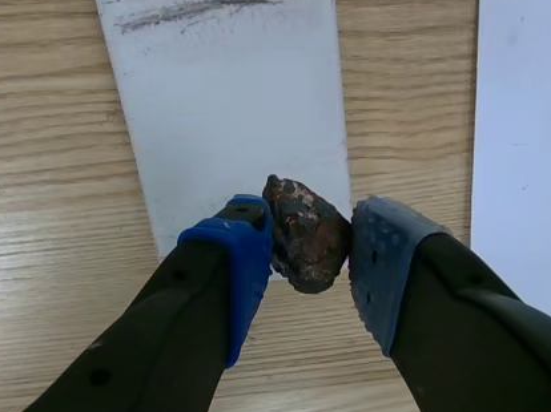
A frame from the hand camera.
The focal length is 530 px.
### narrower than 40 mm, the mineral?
Yes.

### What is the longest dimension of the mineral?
29 mm.

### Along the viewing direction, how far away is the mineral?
131 mm.

